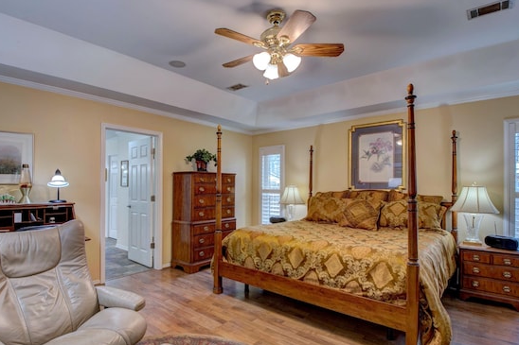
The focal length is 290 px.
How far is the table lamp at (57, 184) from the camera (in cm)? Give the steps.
Edge pixels: (60, 170), (51, 201)
Real size ≈ 37.3 cm
Size in pixels = √((60 - 51)² + (201 - 170)²) = 32 px
Depth = focal length × real size / size in pixels = 290 × 37.3 / 32 = 338.0 cm
